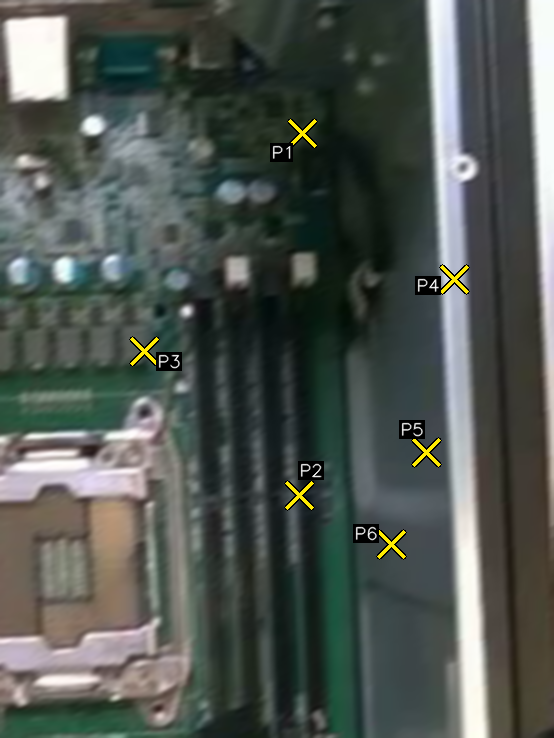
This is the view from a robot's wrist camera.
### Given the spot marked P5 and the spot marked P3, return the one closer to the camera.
It looks like the spot marked P5 is nearer.

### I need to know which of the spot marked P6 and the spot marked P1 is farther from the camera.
That's the spot marked P1.

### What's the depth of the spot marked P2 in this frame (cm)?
The camera is 36.0 cm from the spot marked P2.

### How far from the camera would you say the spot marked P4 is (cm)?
It's 21.7 cm away.

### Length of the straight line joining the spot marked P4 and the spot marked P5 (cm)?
Roughly 4.6 cm.

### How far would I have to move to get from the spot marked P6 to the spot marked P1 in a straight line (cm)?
Roughly 13.9 cm.

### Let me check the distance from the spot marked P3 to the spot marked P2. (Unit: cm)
~6.7 cm

